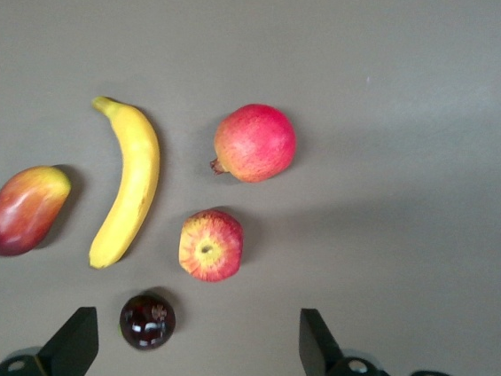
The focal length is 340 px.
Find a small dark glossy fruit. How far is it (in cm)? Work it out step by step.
Position in the image: (148, 320)
Edge pixels: (120, 321), (175, 321)
Size in pixels = 175 - 120 = 55 px
Actual size: about 5.8 cm
Depth = focal length * actual size / size in pixels = 340 * 5.8 / 55 = 35.9 cm
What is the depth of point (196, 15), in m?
0.367
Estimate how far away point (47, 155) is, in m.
0.401
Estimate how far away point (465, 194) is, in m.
0.361
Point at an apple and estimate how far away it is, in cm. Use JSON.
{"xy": [210, 245], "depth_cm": 33.2}
